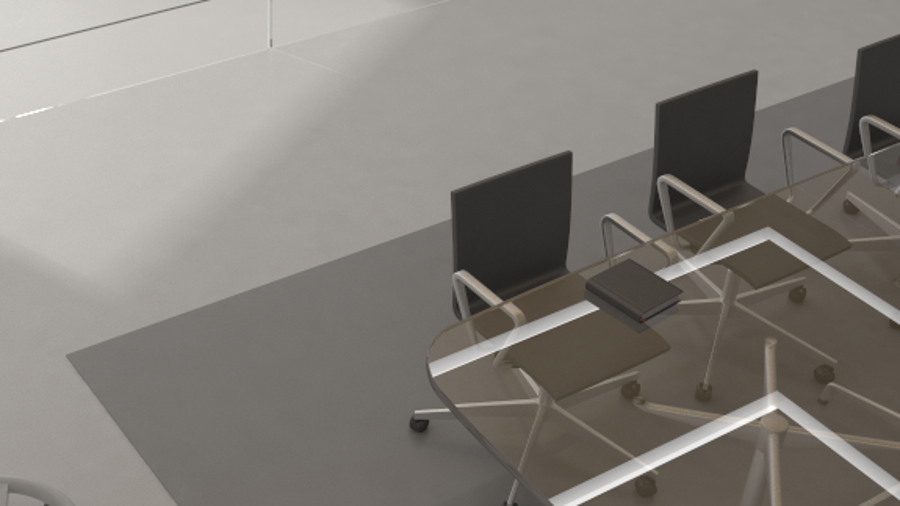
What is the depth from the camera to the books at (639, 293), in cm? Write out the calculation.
Edges: (596, 273), (664, 313)
Real span across the view ≈ 19.8 cm
Span in the image = √((664 − 596)² + (313 − 273)²) = 79 px
Focal length ≈ 1390 px
Distance from the camera = focal length × real span / span in the image = 1390 × 19.8 / 79 = 348.4 cm
